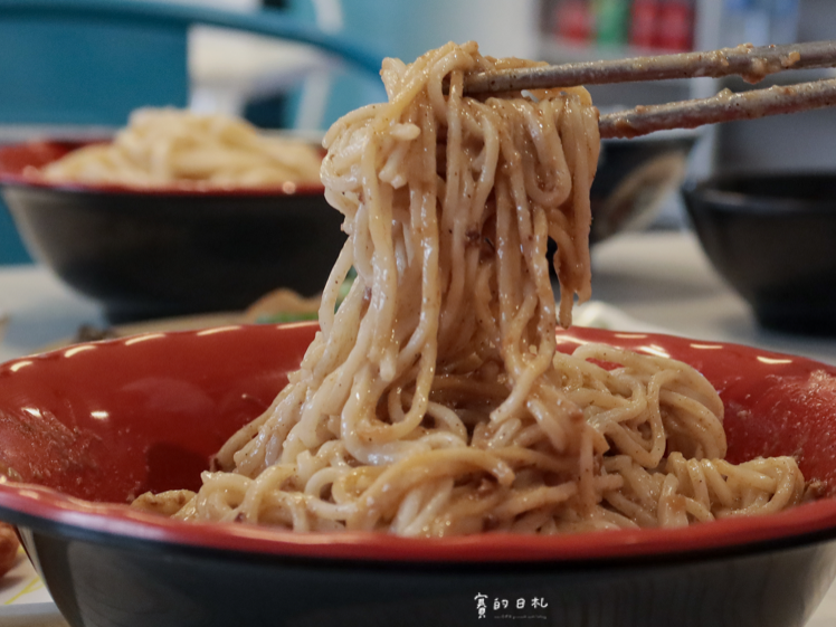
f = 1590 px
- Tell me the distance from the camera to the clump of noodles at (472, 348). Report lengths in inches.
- 15.3 inches
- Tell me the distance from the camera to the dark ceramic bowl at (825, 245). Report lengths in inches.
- 24.9 inches
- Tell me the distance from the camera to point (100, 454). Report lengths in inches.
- 14.8 inches
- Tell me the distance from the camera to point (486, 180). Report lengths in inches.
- 14.5 inches
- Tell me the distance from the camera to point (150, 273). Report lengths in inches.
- 23.9 inches
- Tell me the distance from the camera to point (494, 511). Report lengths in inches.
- 13.6 inches
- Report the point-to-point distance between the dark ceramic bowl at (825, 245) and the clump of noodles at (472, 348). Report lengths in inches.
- 11.1 inches
